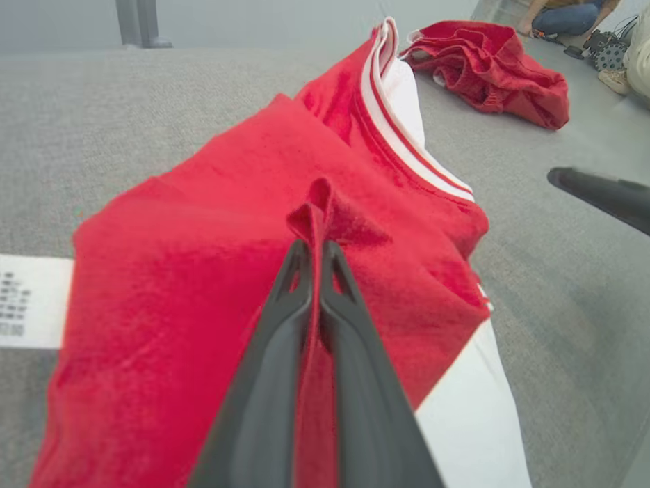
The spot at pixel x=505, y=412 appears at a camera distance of 16.2 cm.
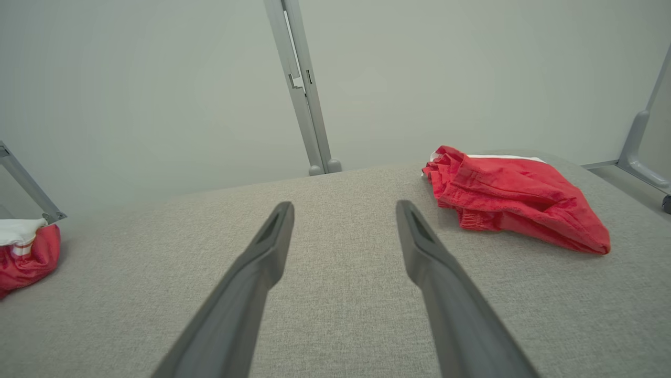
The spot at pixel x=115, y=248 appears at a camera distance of 36.2 cm.
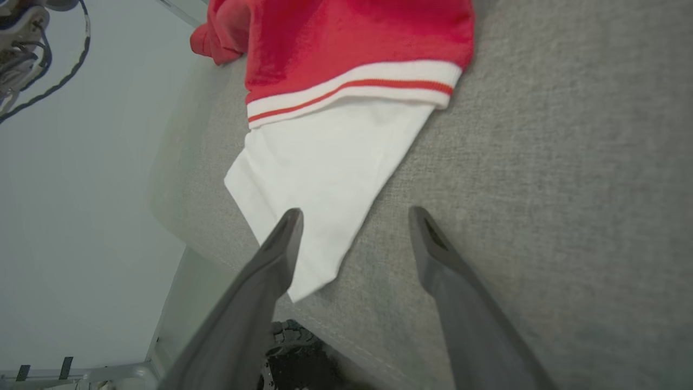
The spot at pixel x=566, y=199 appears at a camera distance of 8.1 cm.
